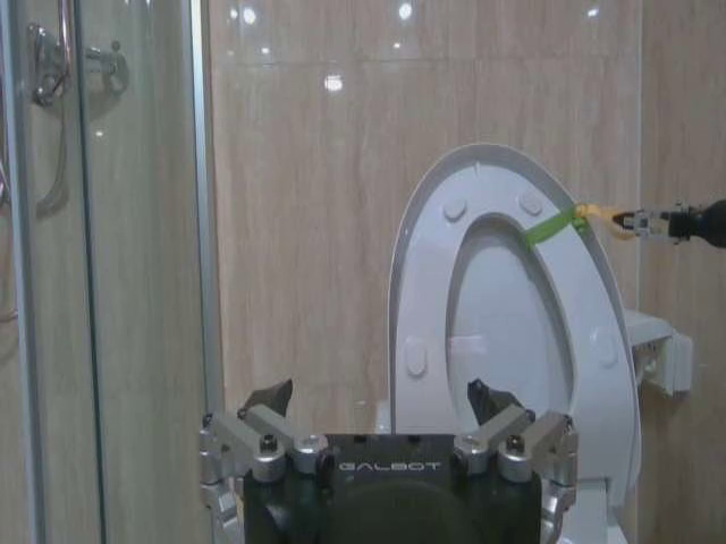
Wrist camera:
Q1. Of the toilet lid at (490,156) and pixel (356,389), which lies nearer to the camera? Format: JSON
A1. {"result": "toilet lid at (490,156)"}

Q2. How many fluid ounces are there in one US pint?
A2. There are 16 fluid ounces in one US pint.

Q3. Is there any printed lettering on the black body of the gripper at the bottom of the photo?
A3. Yes, the gripper's black body has lettering printed on it.

Q4. Checking: how far is pixel (356,389) from pixel (373,50)? Measure in mm. A rough figure will do. Format: JSON
A4. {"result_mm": 649}

Q5. the depth at pixel (589,269)? Measure in mm. A rough figure will do. Format: JSON
A5. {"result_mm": 611}

Q6. Please give distance of the toilet lid at (490,156) from pixel (589,269). Measure in mm. A rough figure will do. Format: JSON
A6. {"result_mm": 229}

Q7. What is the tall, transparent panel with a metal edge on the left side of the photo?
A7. A glass shower panel

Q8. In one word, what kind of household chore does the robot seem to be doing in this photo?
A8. Cleaning

